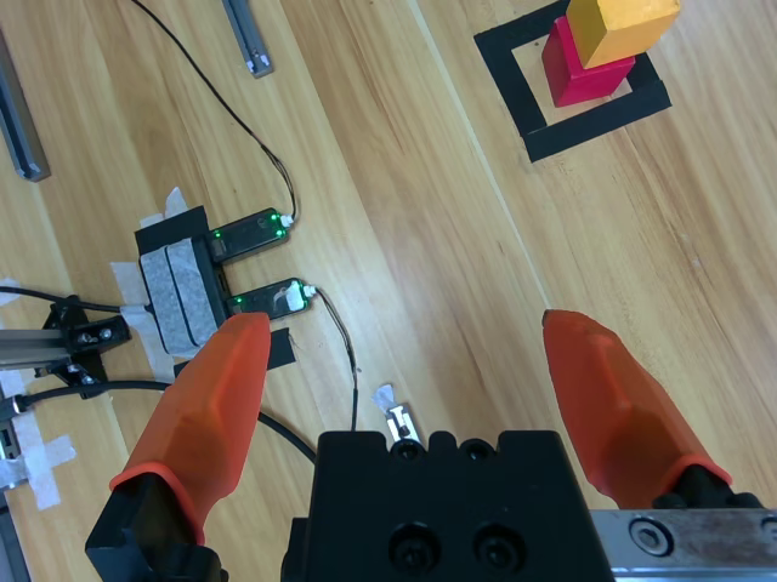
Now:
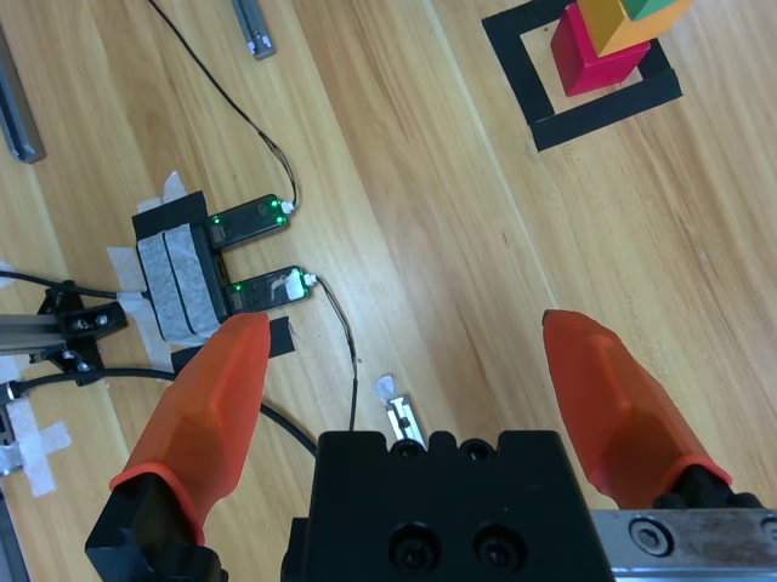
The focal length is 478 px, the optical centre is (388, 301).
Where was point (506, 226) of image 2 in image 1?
[502, 235]
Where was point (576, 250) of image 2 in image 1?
[570, 258]
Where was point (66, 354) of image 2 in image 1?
[70, 368]
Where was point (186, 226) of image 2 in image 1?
[187, 240]
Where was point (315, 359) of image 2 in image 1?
[315, 369]
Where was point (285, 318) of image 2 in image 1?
[286, 329]
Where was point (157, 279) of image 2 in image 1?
[159, 293]
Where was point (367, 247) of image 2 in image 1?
[365, 259]
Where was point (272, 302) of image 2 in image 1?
[273, 314]
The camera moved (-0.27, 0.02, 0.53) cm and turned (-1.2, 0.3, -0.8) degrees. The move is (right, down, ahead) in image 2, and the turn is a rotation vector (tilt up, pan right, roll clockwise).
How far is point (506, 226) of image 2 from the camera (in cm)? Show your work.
In image 1: (502, 235)
Lens distortion: small
Without the rotation = (502, 235) rotated by (1.2, -0.3, 0.8) degrees = (501, 226)
Disparity in x = 501 - 506 = -5 px, too small to triangulate
Depth by eye ≈ 32.1 cm
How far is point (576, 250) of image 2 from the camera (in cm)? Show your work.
In image 1: (570, 258)
Lens distortion: small
Without the rotation = (570, 258) rotated by (1.2, -0.3, 0.8) degrees = (568, 251)
Disparity in x = 568 - 576 = -8 px, too small to triangulate
Depth by eye ≈ 31.7 cm
